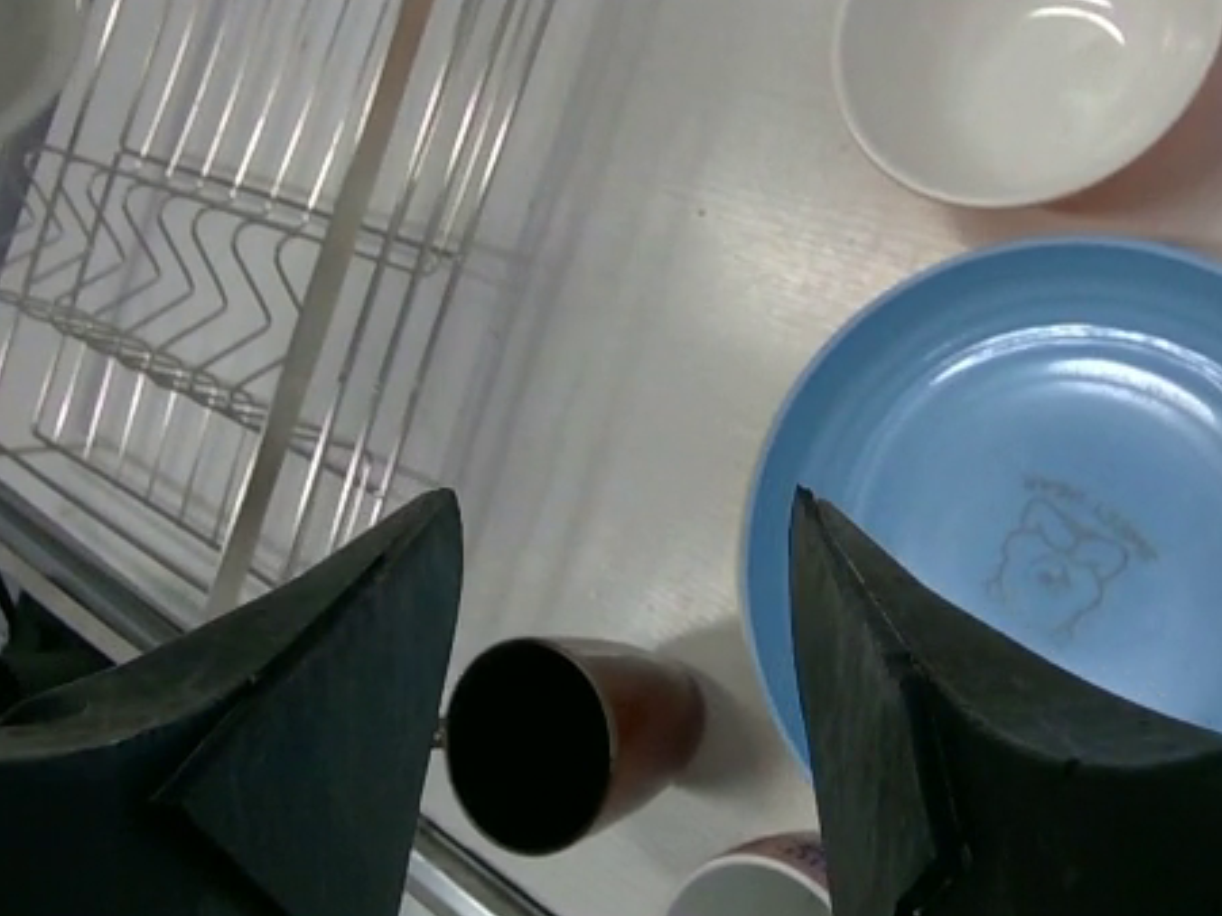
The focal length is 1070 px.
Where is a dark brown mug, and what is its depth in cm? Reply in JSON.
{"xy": [567, 730], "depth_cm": 37.8}
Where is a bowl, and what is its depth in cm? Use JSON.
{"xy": [1030, 25], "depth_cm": 37.4}
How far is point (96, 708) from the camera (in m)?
0.075
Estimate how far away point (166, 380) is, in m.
0.589
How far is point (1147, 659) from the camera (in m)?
0.306
